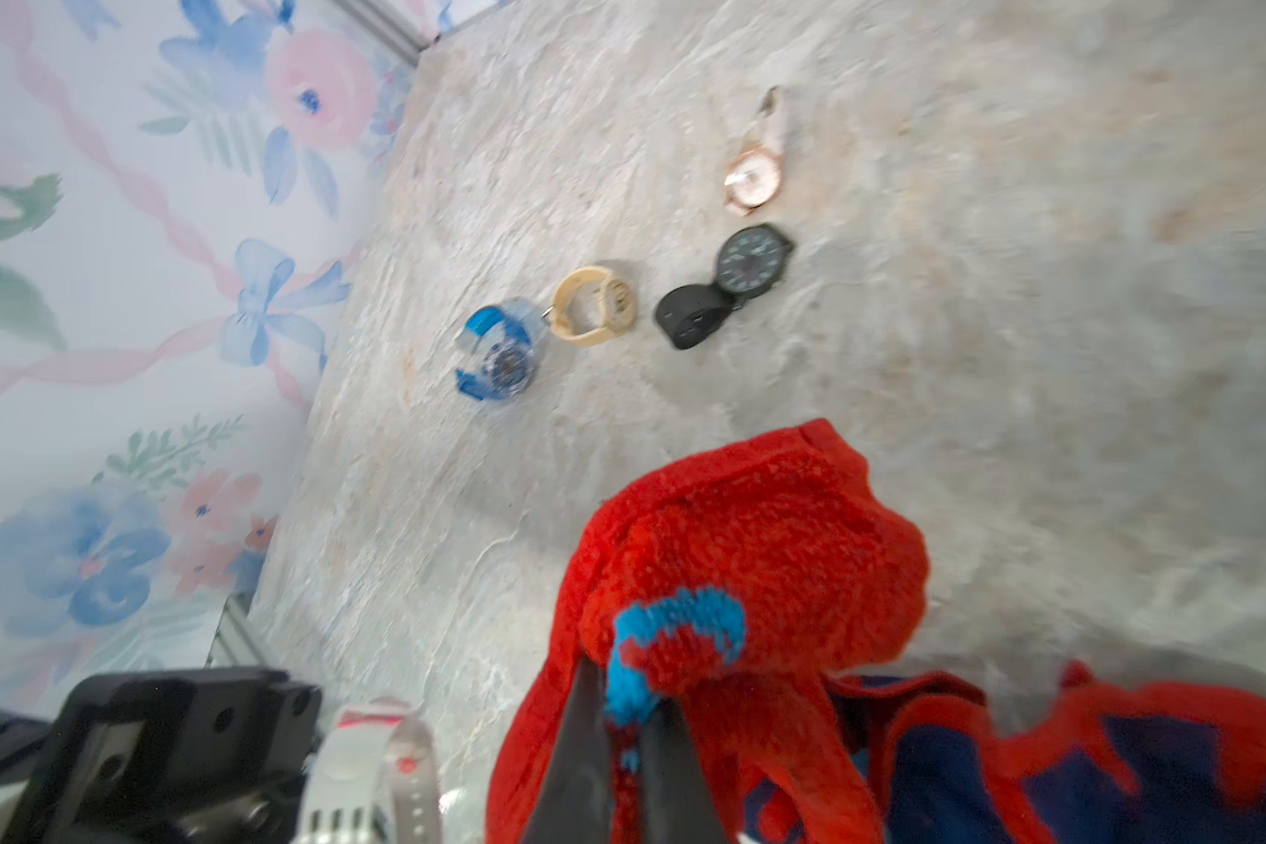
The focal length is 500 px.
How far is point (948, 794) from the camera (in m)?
0.17
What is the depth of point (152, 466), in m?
0.56
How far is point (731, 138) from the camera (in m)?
0.33
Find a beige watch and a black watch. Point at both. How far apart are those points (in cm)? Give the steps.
Beige watch: pixel (613, 292), depth ≈ 32.4 cm
Black watch: pixel (693, 311), depth ≈ 27.4 cm
Difference across the image ≈ 5.0 cm
Depth difference = 32.4 - 27.4 = 5.0 cm
Distance = √(difference across the image² + depth difference²) = √(5.0² + 5.0²) = 7.1 cm
